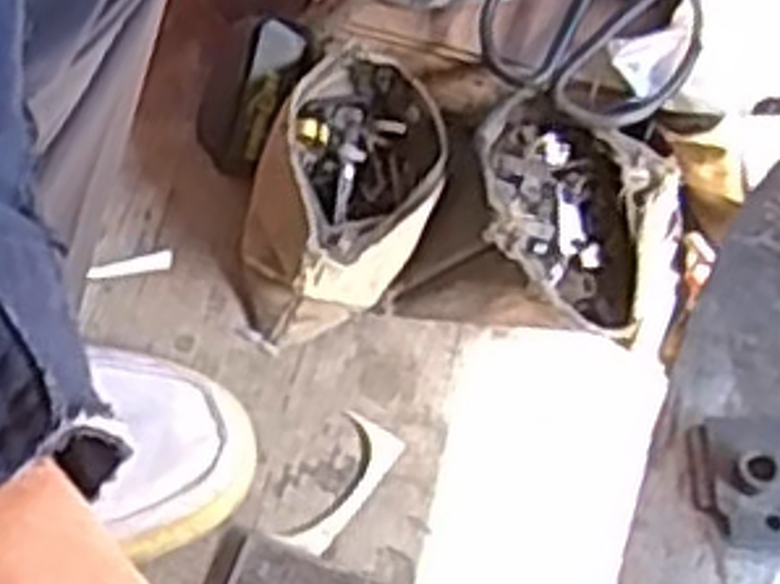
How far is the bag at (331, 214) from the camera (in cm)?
69.0
